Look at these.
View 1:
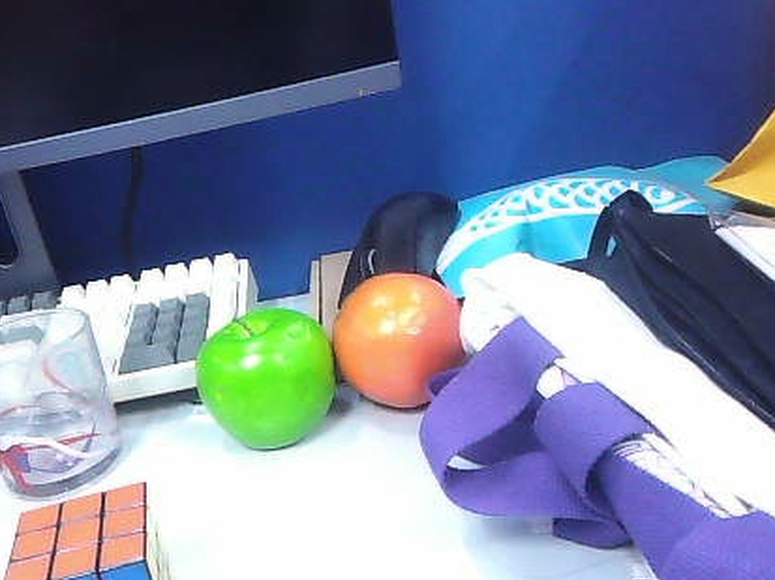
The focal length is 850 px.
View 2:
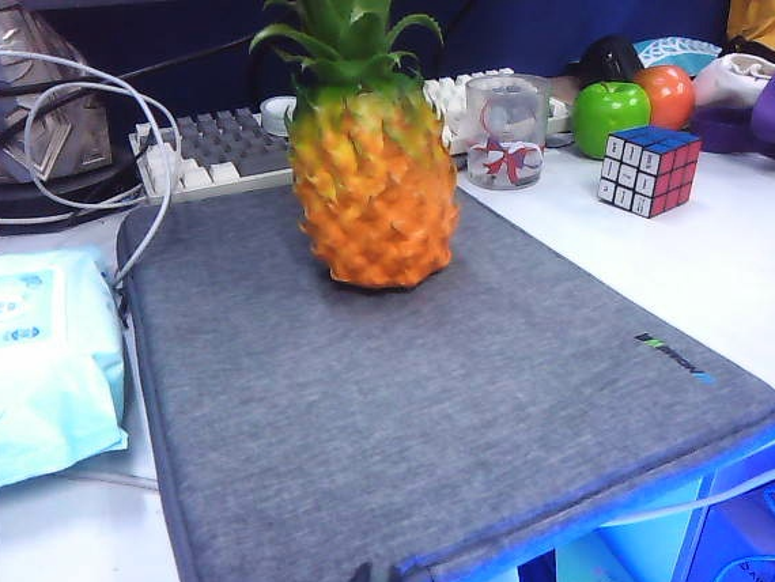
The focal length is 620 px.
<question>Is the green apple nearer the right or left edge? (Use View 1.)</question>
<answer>Left</answer>
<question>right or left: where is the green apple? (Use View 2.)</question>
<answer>Right</answer>
